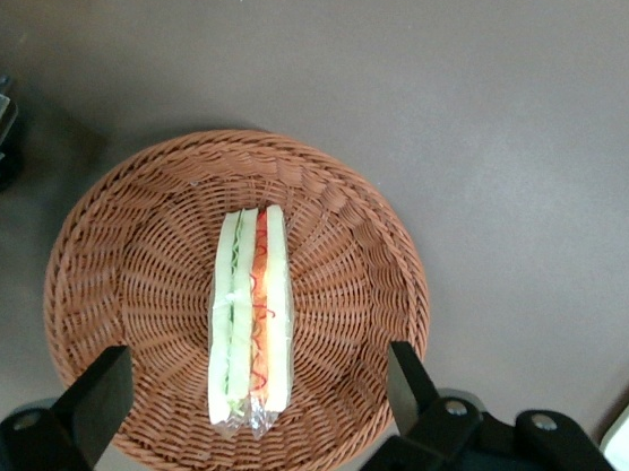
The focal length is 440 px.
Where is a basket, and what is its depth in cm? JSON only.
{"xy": [125, 256], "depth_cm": 36.4}
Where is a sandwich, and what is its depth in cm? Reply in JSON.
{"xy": [249, 312], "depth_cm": 29.1}
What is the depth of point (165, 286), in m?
0.366
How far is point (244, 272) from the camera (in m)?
0.307
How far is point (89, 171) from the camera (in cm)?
36.1
